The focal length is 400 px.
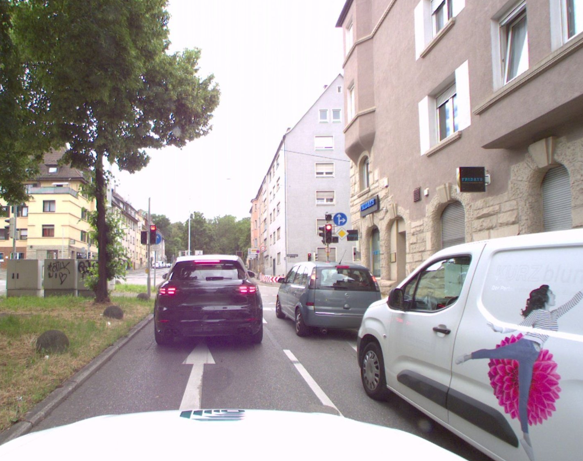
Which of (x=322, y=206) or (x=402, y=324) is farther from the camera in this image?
(x=322, y=206)

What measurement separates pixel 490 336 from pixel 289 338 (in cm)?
533

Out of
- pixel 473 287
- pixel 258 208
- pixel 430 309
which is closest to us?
pixel 473 287

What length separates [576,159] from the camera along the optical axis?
8786mm

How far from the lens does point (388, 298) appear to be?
4.16 meters

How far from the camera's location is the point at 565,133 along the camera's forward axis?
29.8ft

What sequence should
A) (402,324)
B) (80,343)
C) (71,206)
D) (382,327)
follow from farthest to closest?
(71,206), (80,343), (382,327), (402,324)

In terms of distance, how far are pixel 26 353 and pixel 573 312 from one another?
6020mm

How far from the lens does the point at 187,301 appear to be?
6.51 m

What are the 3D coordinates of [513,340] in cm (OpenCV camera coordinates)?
(134, 69, 281)

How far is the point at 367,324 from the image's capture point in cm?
495

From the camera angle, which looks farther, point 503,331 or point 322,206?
point 322,206

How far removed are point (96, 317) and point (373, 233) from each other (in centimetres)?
1336

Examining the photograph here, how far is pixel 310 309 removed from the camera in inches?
322

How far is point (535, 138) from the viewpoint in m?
9.81

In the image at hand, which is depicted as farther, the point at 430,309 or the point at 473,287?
the point at 430,309

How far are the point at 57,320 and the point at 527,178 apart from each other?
34.4 ft

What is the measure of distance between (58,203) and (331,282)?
4627 centimetres

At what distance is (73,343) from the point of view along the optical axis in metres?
5.62

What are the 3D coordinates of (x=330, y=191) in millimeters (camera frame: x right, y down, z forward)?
(3250, -3547, 40034)

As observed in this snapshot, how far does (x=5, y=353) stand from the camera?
15.6 feet

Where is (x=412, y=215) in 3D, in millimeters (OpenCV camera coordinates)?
(3926, -433, 14911)

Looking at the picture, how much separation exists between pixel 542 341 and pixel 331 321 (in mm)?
5641
